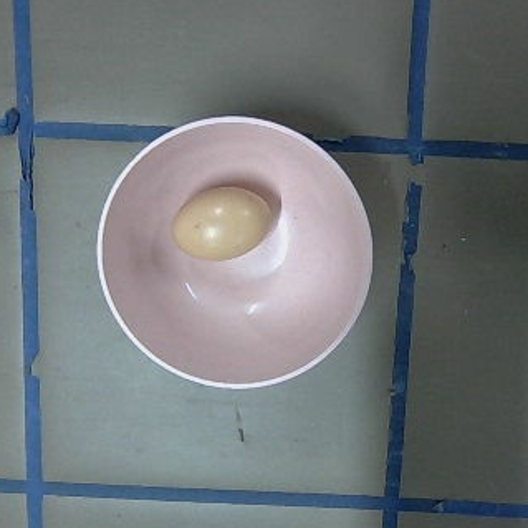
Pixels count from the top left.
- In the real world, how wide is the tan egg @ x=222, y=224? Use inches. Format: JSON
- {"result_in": 2.2}
